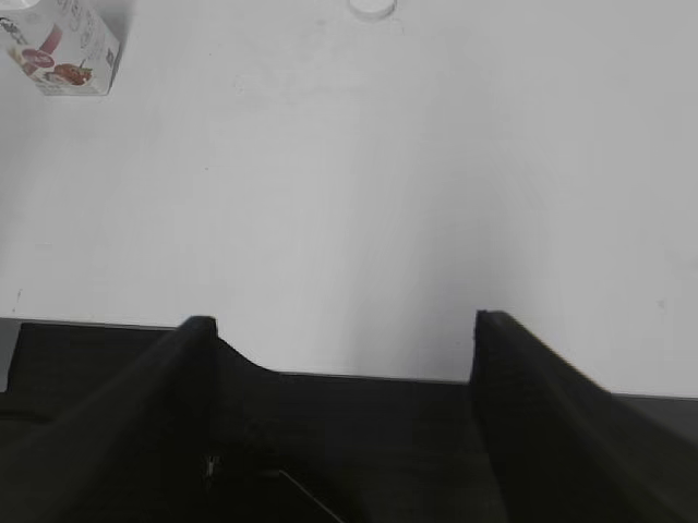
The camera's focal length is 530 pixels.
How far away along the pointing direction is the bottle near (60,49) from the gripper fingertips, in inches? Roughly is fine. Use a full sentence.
Counting only the direction the gripper points, the bottle near (60,49) is ahead of the jaw tips by 11 inches.

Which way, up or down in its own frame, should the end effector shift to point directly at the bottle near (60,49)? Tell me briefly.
It's up.

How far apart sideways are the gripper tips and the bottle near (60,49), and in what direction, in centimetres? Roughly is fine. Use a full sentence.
With respect to the gripper tips, the lateral displacement of the bottle near (60,49) is 19 centimetres left.

